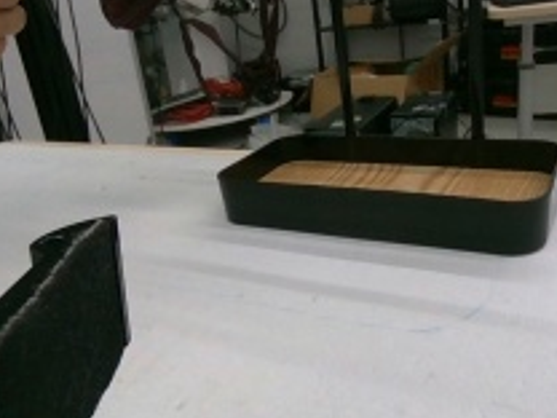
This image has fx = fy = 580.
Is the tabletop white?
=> Yes, the tabletop is white.
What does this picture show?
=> A black tray with a wood-grain base sits on a white table, with a dark gripper part at the lower left and a cluttered workspace with shelves and a cardboard box behind.
Let me know whether the tray @ (386, 218) is farther from the camera than 20 in. Answer yes or no.
=> no
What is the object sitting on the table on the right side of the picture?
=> A black tray with a wood-look bottom
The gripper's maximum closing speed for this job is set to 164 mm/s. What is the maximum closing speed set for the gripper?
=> 164 mm/s
